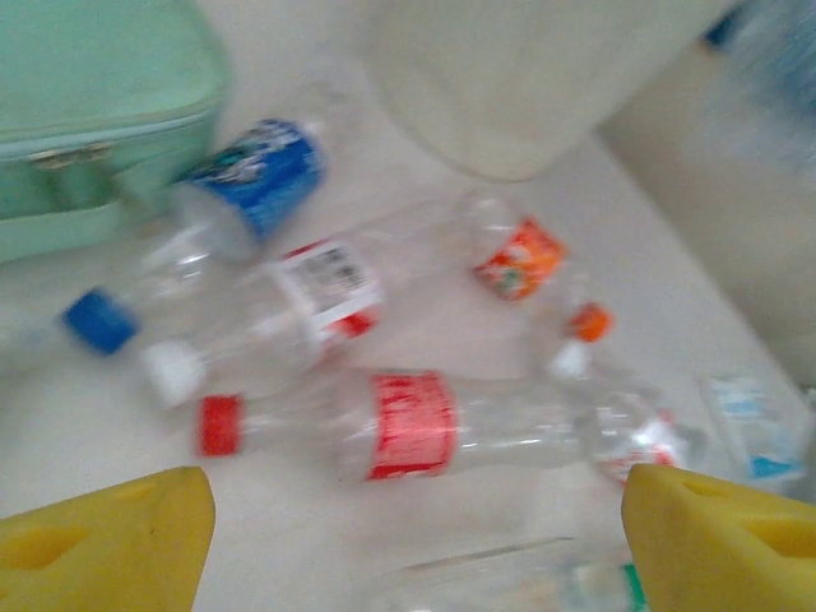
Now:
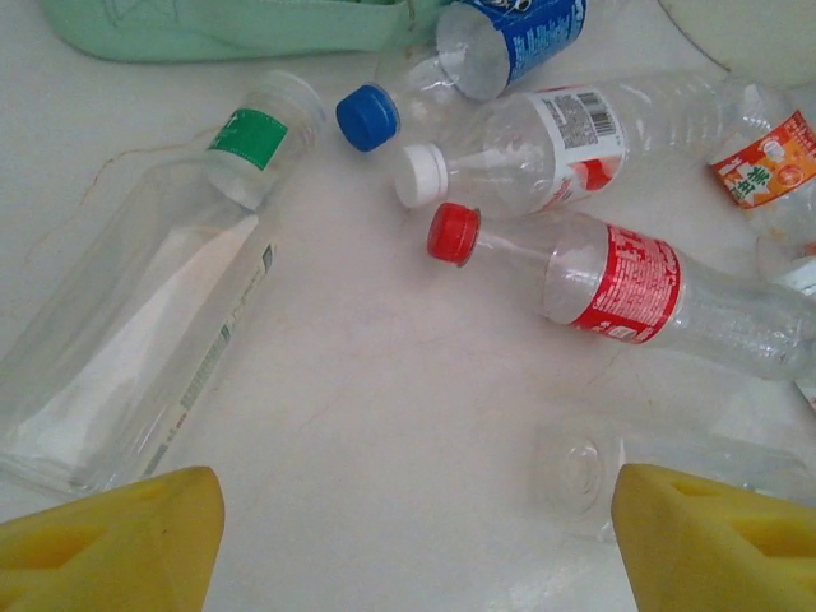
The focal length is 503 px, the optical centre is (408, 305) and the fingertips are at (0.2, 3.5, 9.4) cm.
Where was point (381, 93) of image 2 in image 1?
[107, 298]
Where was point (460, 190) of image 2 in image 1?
[220, 377]
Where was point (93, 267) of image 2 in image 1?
out of view
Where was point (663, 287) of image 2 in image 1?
[441, 423]
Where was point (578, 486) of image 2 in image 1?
out of view
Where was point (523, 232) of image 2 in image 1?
[295, 404]
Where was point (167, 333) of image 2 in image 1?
out of view
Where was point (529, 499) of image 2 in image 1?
out of view
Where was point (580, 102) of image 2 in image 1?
[327, 261]
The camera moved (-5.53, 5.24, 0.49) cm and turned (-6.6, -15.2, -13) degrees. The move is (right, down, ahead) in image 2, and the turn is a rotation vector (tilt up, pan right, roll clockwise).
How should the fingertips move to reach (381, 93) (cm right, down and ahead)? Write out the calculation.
Same point in image 1: (107, 298)
Lens distortion: small
With the camera's turn undone = (107, 298) rotated by (6.6, 15.2, 13) degrees = (277, 197)
Parallax in x = 277 − 381 = -104 px
Pixels from centre = 277 − 408 = -131 px
Depth = (focal length × move right − pixels from centre × move ahead) / parallax = (503 × (-5.53) − (-131) × 0.49) / (-104) = (-2781.59 − (-64.19)) / (-104) = -2717.4 / (-104) = 26.1 cm
Right of the camera = (x − centre x) × depth / focal length = (381 − 408) × 26.1 / 503 = -1.4 cm
Down from the camera = (y − centre y) × depth / focal length = (93 − 305) × 26.1 / 503 = -11.0 cm
Offset = (right, down, depth) − fingertips = (-1.4, -11.0, 26.1) − (0.2, 3.5, 9.4) = (-1.6, -14.5, 16.7) cm
Is that point where the fingertips would close? no
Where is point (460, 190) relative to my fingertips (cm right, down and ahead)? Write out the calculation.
Same point in image 1: (220, 377)
Lens distortion: small
With the camera's turn undone = (220, 377) rotated by (6.6, 15.2, 13) degrees = (357, 290)
Parallax in x = 357 − 460 = -103 px
Pixels from centre = 357 − 408 = -51 px
Depth = (focal length × move right − pixels from centre × move ahead) / parallax = (503 × (-5.53) − (-51) × 0.49) / (-103) = (-2781.59 − (-24.99)) / (-103) = -2756.6 / (-103) = 26.8 cm
Right of the camera = (x − centre x) × depth / focal length = (460 − 408) × 26.8 / 503 = 2.8 cm
Down from the camera = (y − centre y) × depth / focal length = (190 − 305) × 26.8 / 503 = -6.1 cm
Offset = (right, down, depth) − fingertips = (2.8, -6.1, 26.8) − (0.2, 3.5, 9.4) = (2.6, -9.6, 17.4) cm
Is that point where the fingertips would close? no
